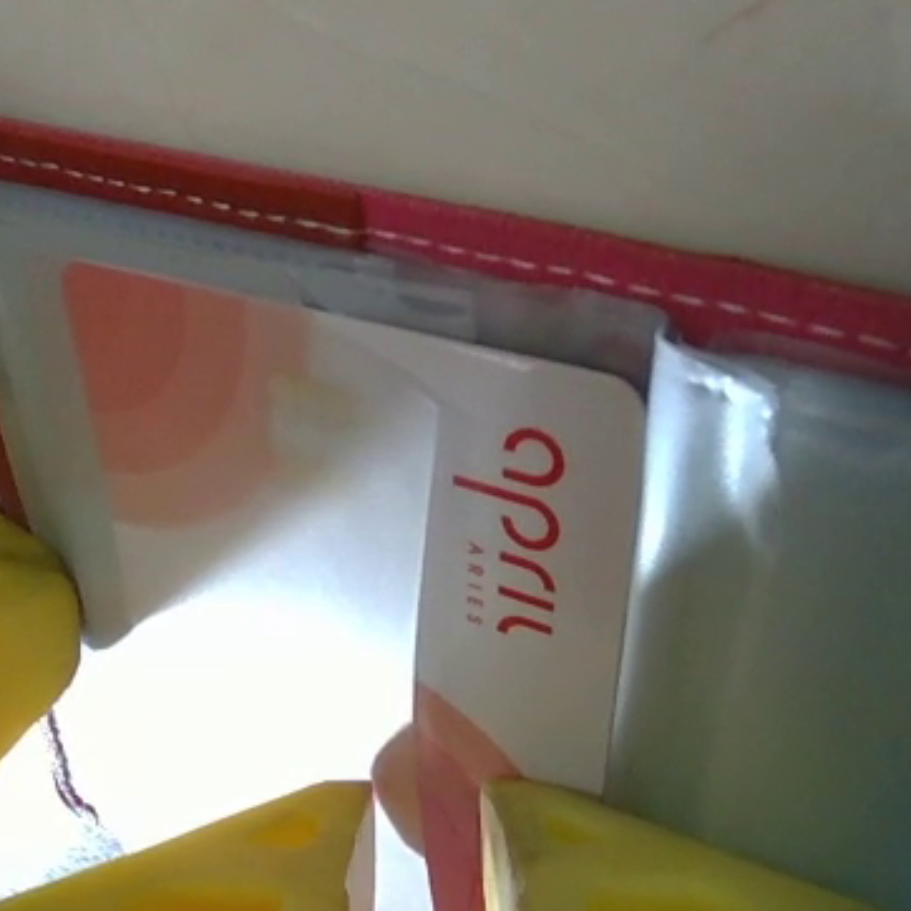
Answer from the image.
[request] Pretend the robot grabs the red wallet at [753, 288] and brings it to the white card at [539, 537]. Does the gripper carry it left or right in the frame?
[reply] left
[request] Depth from the camera, the red wallet at [753, 288] as reference: is the frosted sleeve at [227, 504] farther or closer?
[reply] farther
[request] What displacement of the white card at [539, 537], in camera-frame left/right, up/down and forward/back, would make it coincide with the frosted sleeve at [227, 504]? Use cm. Positive means right and up and forward.
[reply] -2.8, 0.2, 1.9
[request] In image coordinates, must the frosted sleeve at [227, 504] move up or down to reach the red wallet at [753, 288]?
[reply] up
